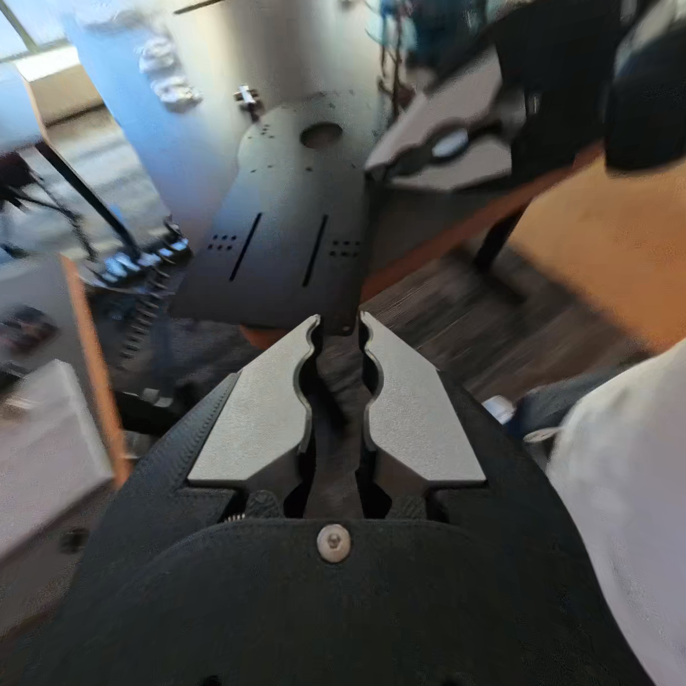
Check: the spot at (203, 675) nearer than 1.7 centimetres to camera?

No

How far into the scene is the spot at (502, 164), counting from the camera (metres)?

0.194 metres

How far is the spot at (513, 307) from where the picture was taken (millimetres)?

1392 millimetres

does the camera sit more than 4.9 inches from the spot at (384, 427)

No

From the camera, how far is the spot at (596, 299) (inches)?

54.3 inches

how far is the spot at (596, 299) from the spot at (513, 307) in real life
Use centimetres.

39.4 centimetres

